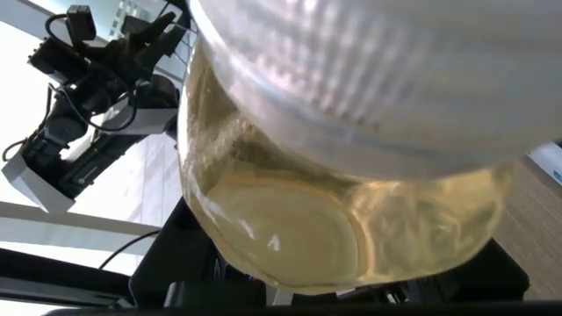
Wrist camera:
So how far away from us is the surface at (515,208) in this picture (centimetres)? The surface at (515,208) sits about 29.7 centimetres away.
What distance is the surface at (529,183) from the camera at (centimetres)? 29.5 centimetres from the camera.
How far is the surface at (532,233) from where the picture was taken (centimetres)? Somewhere near 28.1 centimetres.
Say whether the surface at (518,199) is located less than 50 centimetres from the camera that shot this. yes
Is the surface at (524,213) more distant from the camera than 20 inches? no
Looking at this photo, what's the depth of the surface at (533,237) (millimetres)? It's roughly 280 millimetres from the lens.
